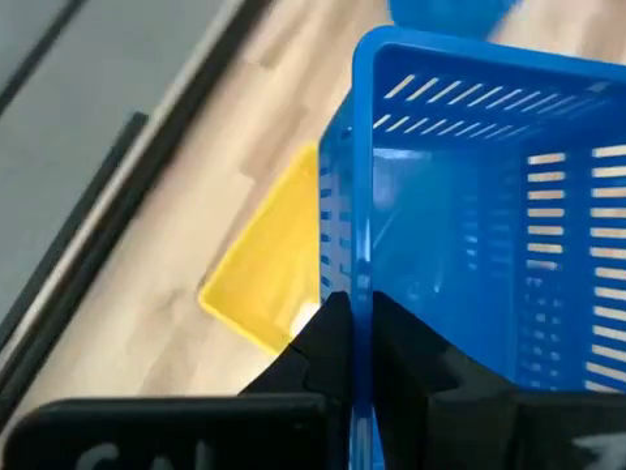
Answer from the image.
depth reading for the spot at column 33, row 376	37.4 centimeters
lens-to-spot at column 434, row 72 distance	11.7 centimeters
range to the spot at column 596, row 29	40.7 centimeters
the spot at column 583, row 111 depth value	14.4 centimeters
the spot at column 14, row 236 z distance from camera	137.5 centimeters
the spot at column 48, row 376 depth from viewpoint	37.3 centimeters
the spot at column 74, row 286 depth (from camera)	38.7 centimeters
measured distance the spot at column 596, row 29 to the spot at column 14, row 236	159.7 centimeters
